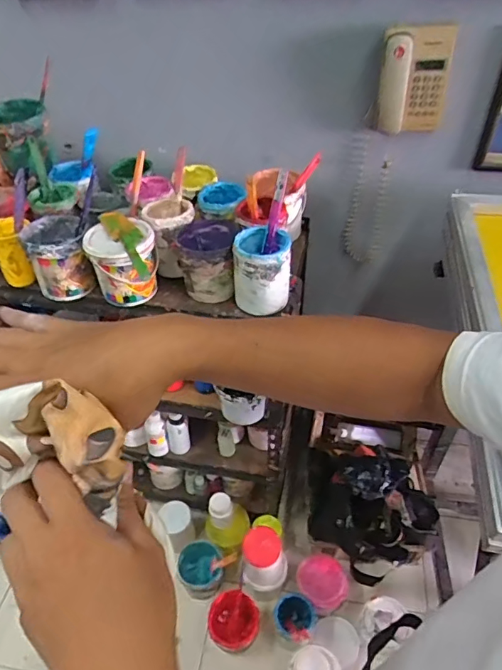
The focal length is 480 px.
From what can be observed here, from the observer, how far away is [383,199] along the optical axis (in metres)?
1.052

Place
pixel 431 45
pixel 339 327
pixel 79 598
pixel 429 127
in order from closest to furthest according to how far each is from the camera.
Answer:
pixel 79 598, pixel 339 327, pixel 431 45, pixel 429 127

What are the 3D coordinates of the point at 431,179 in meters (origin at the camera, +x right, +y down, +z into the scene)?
(0.388, -0.333, 1.024)

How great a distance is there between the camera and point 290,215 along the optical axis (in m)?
0.964

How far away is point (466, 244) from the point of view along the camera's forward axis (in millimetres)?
936

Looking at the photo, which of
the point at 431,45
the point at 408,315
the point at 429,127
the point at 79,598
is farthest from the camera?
the point at 408,315

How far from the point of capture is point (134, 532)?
0.926ft

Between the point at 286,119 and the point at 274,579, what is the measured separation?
113.3cm

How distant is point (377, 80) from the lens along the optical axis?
883 mm

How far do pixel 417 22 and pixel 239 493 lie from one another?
119.7cm

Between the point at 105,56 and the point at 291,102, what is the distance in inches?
18.32

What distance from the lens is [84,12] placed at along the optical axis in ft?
3.312

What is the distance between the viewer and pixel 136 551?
26.8cm

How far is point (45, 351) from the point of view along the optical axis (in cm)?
31.1

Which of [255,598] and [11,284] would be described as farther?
[255,598]

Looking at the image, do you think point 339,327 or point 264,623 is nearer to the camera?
point 339,327

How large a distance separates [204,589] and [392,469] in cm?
59.2

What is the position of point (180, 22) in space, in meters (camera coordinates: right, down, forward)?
(-0.148, -0.655, 1.000)

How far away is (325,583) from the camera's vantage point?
1220 mm

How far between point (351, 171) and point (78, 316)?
66.2 cm

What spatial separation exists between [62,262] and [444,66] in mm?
741

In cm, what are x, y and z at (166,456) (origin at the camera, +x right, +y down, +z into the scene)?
(-22.9, 32.7, 128.9)
